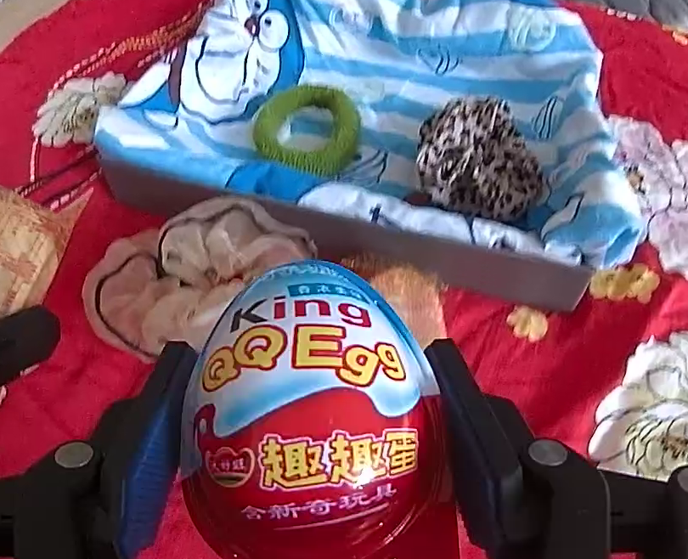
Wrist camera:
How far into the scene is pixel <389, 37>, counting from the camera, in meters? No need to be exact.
The range from the camera to pixel <389, 37> is 0.39 m.

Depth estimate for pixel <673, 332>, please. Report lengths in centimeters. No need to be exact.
The z-distance from the camera to pixel <673, 332> is 23 cm.

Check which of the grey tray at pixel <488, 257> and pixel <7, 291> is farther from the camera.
Looking at the grey tray at pixel <488, 257> and pixel <7, 291>, the one further back is the grey tray at pixel <488, 257>.

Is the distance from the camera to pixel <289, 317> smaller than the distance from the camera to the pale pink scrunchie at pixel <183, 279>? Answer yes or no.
yes

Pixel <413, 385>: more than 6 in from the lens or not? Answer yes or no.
no

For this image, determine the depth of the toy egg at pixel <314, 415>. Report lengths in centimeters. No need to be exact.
The toy egg at pixel <314, 415> has a depth from the camera of 8 cm.

